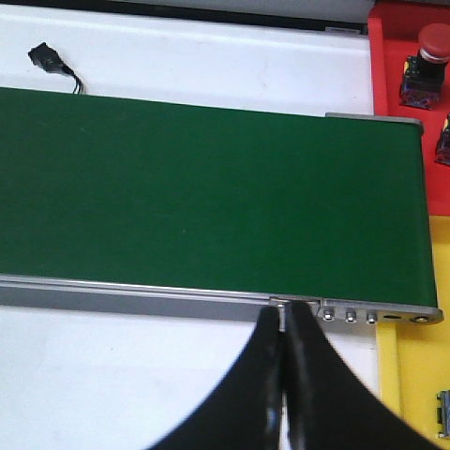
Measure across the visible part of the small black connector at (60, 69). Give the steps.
Physical size ≈ 6.4 cm
Edges: (32, 48), (84, 87)
Size in pixels = √((84 − 32)² + (87 − 48)²) = 65 px
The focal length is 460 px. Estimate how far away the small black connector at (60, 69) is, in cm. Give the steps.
Distance from the camera = focal length × physical size ÷ size in pixels = 460 × 6.4 ÷ 65 = 45.3 cm
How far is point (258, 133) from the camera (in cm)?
35.6
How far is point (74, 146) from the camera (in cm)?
33.9
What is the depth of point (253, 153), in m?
0.35
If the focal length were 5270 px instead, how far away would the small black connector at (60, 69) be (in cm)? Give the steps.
Distance from the camera = focal length × physical size ÷ size in pixels = 5270 × 6.4 ÷ 65 = 518.9 cm
